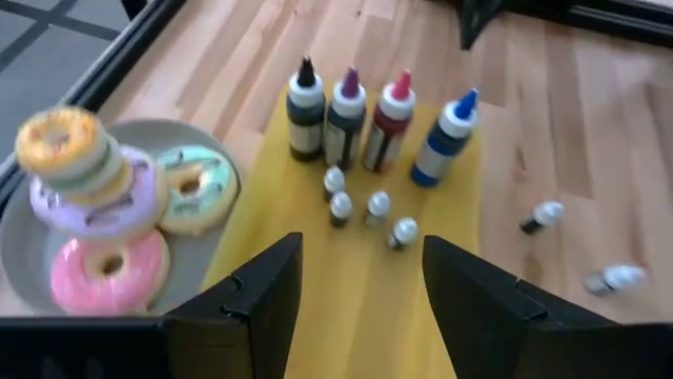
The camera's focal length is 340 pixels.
Say which is nearer to the lens: the surface at (151,86) or the surface at (190,262).
Answer: surface at (190,262)
Say which is nearer to the lens: the round plate at (22,251) or the surface at (84,138).
Answer: surface at (84,138)
Say which is nearer to the lens: the surface at (200,207) or the surface at (641,105).
Answer: surface at (200,207)
What's the range from the camera to the surface at (239,55) (centimetres)? Just the number.
Answer: 41.9
